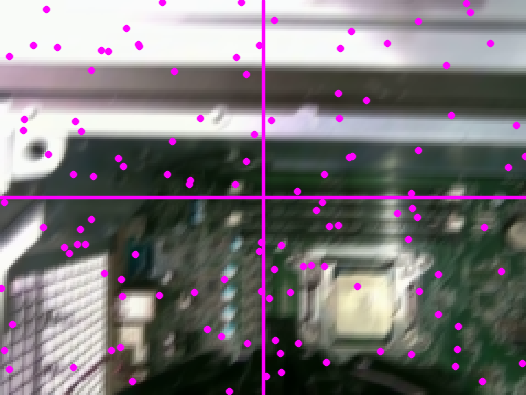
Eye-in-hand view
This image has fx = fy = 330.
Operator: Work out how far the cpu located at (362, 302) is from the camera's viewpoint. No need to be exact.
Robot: The range from the camera to the cpu located at (362, 302) is 9 inches.
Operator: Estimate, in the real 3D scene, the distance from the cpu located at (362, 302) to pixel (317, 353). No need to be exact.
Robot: Measured in 3D, the distance from the cpu located at (362, 302) to pixel (317, 353) is 5 inches.
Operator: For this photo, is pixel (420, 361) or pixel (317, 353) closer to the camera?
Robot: When pixel (420, 361) and pixel (317, 353) are compared by distance to the camera, the closer is pixel (317, 353).
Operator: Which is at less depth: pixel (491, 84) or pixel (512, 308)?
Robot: Comparing how far pixel (491, 84) and pixel (512, 308) are from the camera, the nearer is pixel (491, 84).
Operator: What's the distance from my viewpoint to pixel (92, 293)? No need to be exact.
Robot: The estimated depth of pixel (92, 293) from the camera is 7 inches.
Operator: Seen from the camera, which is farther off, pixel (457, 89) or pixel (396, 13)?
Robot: Measured from the camera, the farther of pixel (457, 89) and pixel (396, 13) is pixel (396, 13).
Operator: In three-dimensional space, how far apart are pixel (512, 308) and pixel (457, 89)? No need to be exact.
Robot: The distance separating pixel (512, 308) and pixel (457, 89) is roughly 9 inches.
